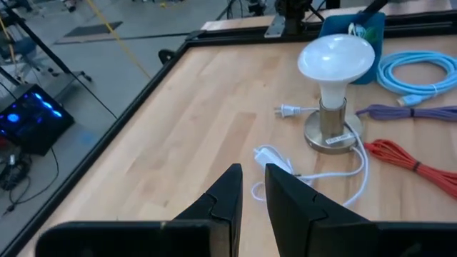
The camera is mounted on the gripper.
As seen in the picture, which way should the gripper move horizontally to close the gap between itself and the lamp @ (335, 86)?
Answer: right
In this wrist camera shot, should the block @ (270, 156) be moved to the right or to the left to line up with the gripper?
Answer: left
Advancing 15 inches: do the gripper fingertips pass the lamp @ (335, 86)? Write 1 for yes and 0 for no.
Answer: 1
